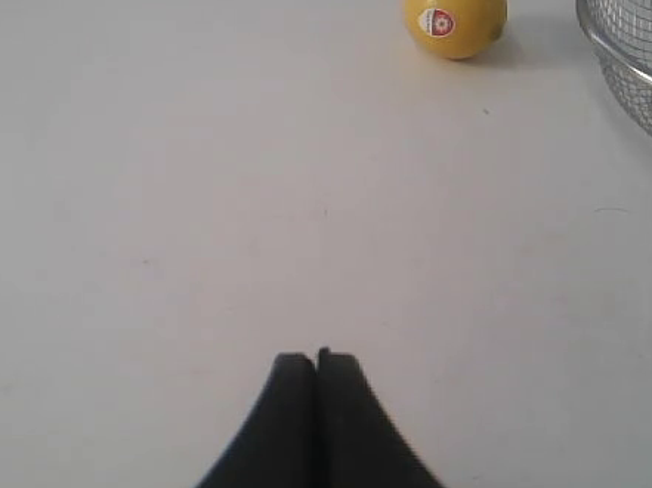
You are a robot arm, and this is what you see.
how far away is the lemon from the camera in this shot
~41.0 cm

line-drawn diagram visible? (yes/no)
no

